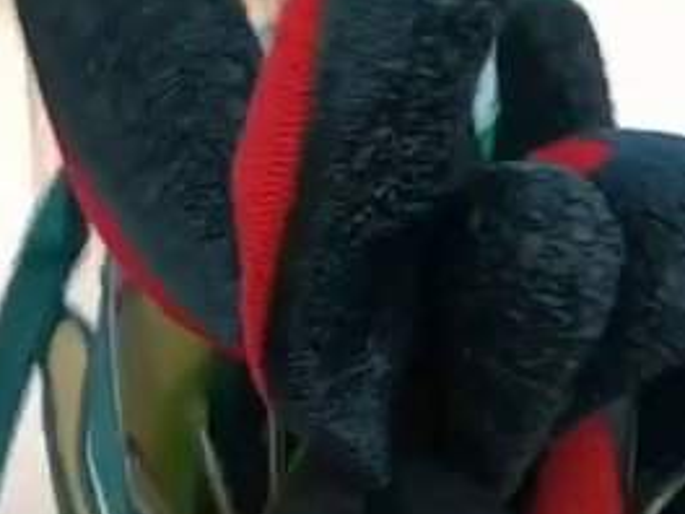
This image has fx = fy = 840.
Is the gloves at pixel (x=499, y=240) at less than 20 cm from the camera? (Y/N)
Y

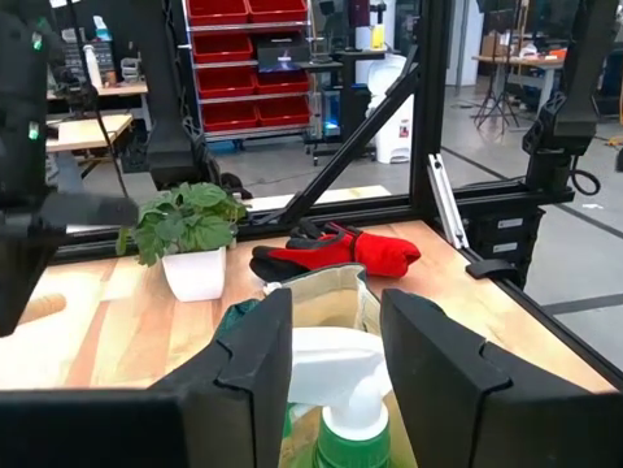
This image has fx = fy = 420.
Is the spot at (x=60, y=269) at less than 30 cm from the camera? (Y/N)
N

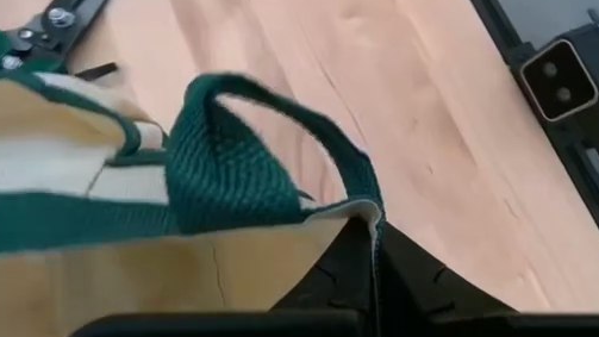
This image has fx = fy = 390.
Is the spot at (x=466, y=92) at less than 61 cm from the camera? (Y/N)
Y

